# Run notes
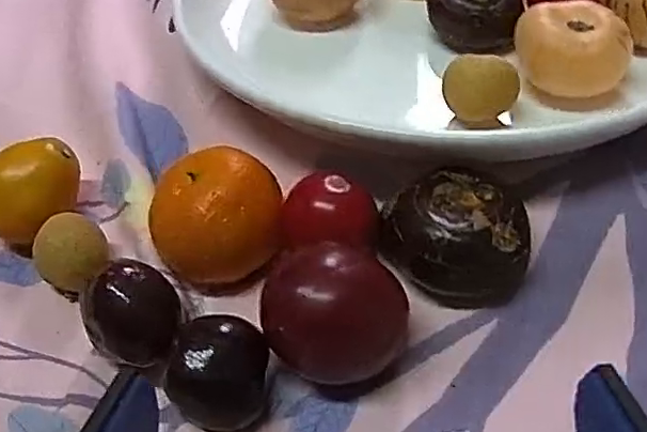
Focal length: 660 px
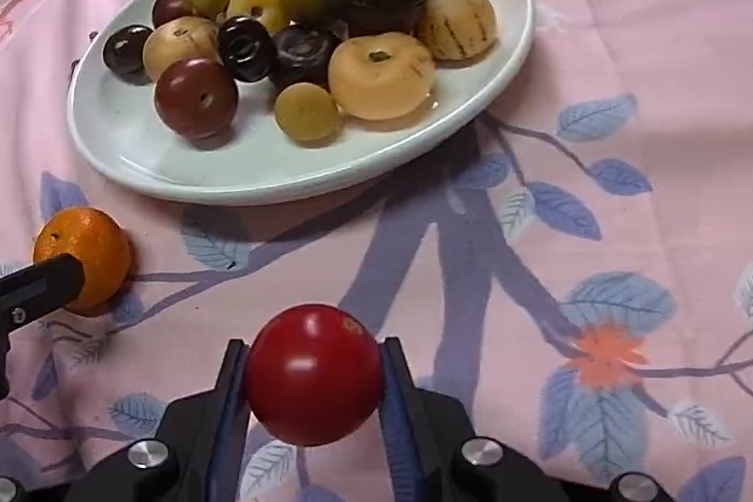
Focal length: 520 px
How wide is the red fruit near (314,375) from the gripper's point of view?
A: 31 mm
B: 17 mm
A
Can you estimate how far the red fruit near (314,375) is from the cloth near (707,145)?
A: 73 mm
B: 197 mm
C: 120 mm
B
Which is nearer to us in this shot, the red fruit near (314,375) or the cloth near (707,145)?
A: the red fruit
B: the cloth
A
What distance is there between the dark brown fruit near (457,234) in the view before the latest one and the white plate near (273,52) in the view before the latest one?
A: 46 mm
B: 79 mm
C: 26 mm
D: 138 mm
D
